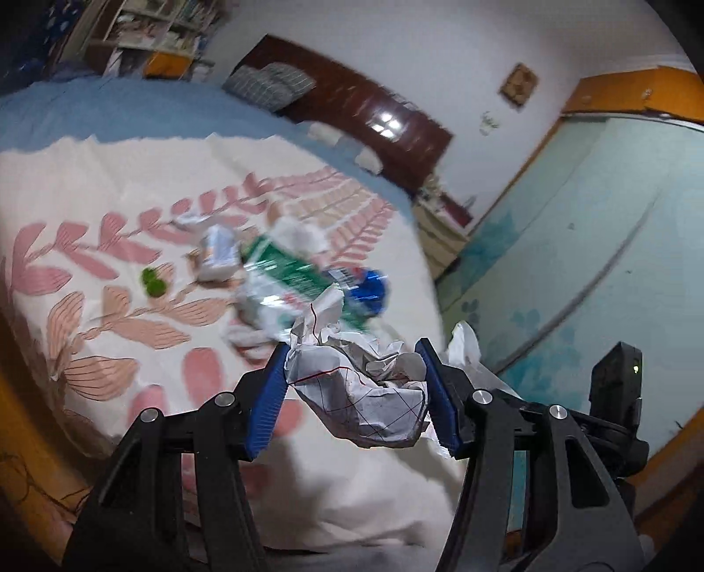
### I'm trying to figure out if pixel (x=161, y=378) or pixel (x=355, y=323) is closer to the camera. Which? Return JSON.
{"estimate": "pixel (x=161, y=378)"}

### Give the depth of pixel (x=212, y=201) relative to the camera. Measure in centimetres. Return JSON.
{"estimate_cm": 43.0}

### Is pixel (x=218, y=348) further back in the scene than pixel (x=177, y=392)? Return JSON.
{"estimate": true}

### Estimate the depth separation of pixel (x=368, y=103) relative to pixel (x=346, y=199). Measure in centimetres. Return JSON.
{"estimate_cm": 82.5}

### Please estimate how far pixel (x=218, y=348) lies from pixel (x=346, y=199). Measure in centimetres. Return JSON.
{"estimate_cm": 78.1}

